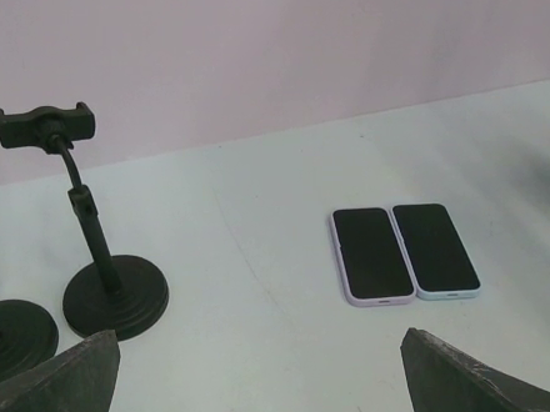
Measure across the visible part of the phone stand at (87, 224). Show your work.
True span ≈ 22.9 cm
Edge pixels: (44, 107), (129, 337)
Apparent span = √((129 − 44)² + (337 − 107)²) = 245 px
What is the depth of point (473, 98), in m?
0.82
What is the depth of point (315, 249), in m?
0.59
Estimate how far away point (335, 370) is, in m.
0.48
